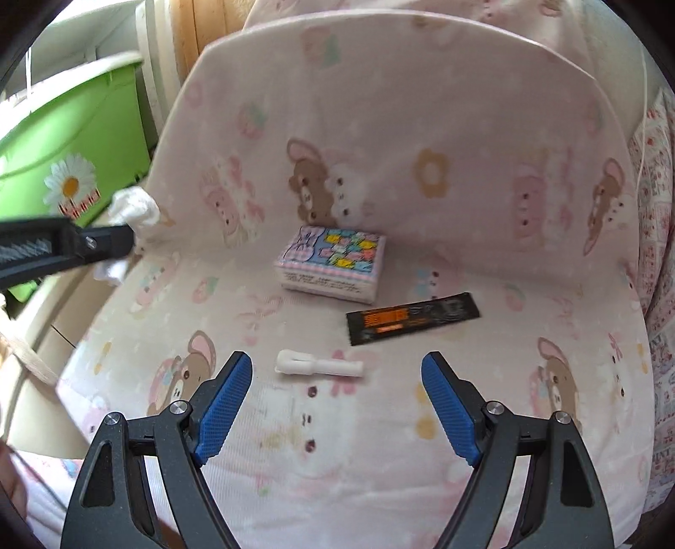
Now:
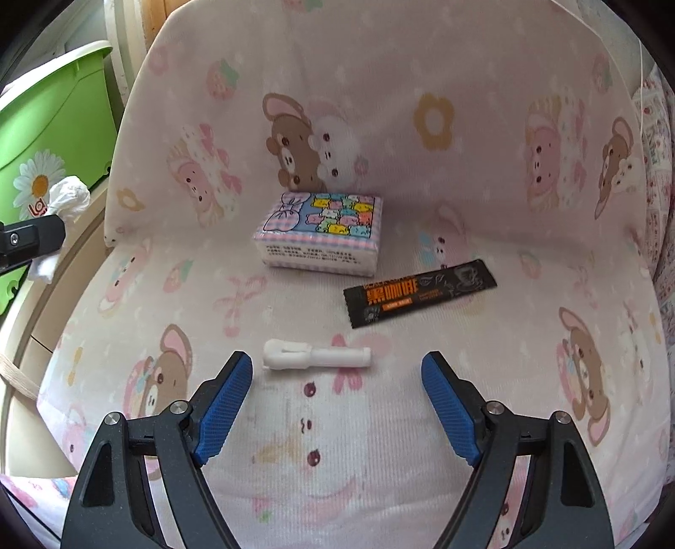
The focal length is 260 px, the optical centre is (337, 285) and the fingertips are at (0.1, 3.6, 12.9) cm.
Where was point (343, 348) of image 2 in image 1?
[341, 360]
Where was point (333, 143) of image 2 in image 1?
[346, 187]
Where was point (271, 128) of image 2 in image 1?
[294, 169]
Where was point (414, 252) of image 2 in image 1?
[408, 285]
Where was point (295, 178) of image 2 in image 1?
[312, 214]
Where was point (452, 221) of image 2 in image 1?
[446, 259]
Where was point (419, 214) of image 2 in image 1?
[417, 252]
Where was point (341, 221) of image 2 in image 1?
[348, 256]
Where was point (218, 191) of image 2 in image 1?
[244, 217]
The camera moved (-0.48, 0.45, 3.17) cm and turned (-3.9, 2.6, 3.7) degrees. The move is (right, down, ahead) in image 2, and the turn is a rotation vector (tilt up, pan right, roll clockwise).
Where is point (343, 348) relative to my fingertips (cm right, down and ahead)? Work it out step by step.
In image 1: (341, 360)
Lens distortion: too large to triangulate
Depth by eye ~ 12.4 cm
Right of the camera = (x - centre x) * depth / focal length = (343 - 337) * 12.4 / 260 = 0.3 cm
Down from the camera = (y - centre y) * depth / focal length = (348 - 285) * 12.4 / 260 = 3.0 cm
Offset = (right, down, depth) - fingertips = (0.3, 3.0, 12.4) - (0.1, 3.6, 12.9) = (0.2, -0.6, -0.5) cm
Would closing now pinch that exact spot? yes
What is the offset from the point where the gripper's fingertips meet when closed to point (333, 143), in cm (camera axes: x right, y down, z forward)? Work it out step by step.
In image 1: (346, 187)
Lens distortion: too large to triangulate
Depth by eye ~ 14.7 cm
Right of the camera ~ -0.2 cm
Down from the camera ~ -9.0 cm
Offset = (right, down, depth) - fingertips = (-0.2, -9.0, 14.7) - (0.1, 3.6, 12.9) = (-0.3, -12.6, 1.8) cm
Would closing now pinch that exact spot? no
